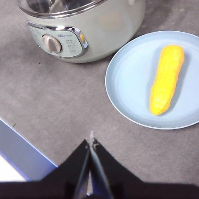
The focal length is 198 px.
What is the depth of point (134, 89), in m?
0.367
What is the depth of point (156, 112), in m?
0.320
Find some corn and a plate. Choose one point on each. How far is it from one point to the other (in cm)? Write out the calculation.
Corn: at (167, 78), depth ~ 32.5 cm
Plate: at (131, 88), depth ~ 37.0 cm
Gap across the image ~ 5.2 cm
Depth gap = 37.0 - 32.5 = 4.5 cm
Straight-line distance = sqrt(gap across the image**2 + depth gap**2) = sqrt(5.2**2 + 4.5**2) = 6.9 cm
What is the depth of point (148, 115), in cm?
33.7
